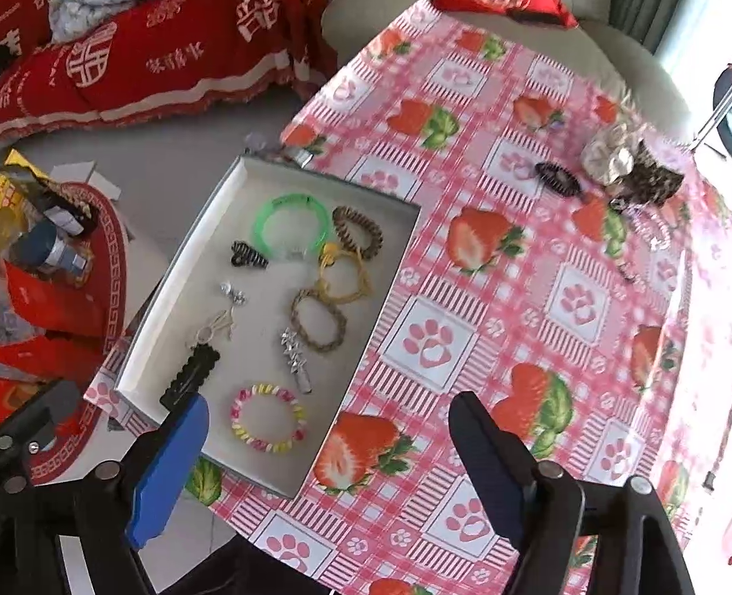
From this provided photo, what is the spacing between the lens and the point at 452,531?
27.4cm

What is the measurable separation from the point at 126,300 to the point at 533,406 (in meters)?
0.665

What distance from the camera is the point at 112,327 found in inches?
21.19

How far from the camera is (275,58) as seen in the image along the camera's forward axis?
2.735 feet

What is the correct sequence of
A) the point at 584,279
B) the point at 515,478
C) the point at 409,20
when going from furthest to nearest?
the point at 409,20 > the point at 584,279 > the point at 515,478

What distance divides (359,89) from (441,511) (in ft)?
1.665

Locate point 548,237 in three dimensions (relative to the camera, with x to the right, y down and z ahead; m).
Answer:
(0.205, -0.067, 0.359)

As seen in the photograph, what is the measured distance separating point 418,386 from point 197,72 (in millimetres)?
1123

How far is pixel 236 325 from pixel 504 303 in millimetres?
264

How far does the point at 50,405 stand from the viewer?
9.6 cm

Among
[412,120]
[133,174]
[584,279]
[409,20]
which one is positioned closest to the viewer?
[584,279]

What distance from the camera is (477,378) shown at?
12.46 inches

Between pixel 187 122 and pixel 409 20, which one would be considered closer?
pixel 409 20

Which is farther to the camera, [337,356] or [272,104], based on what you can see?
[272,104]

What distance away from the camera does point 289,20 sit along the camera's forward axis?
28.45 inches

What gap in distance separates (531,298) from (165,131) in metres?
1.346

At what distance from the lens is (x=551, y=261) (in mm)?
350

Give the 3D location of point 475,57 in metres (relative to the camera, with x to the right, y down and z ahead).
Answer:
(0.186, -0.380, 0.457)

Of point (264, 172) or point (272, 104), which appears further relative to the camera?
point (272, 104)

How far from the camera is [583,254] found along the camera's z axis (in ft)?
1.158

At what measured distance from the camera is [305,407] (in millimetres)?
305

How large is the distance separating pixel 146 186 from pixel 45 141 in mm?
993

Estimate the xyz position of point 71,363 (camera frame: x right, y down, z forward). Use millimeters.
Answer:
(-484, 110, 434)
